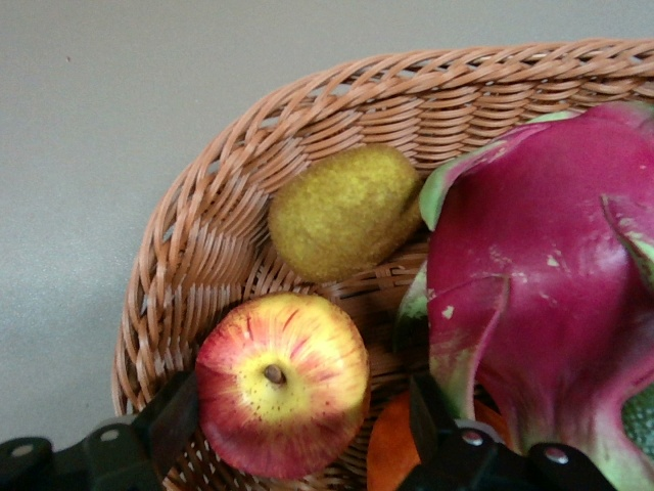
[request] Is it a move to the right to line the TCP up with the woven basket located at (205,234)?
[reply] no
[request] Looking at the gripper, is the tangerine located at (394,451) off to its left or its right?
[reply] right
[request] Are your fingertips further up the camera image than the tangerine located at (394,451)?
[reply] yes
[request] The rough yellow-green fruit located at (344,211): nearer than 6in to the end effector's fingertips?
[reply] yes
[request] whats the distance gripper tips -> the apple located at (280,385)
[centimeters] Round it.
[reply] 2cm
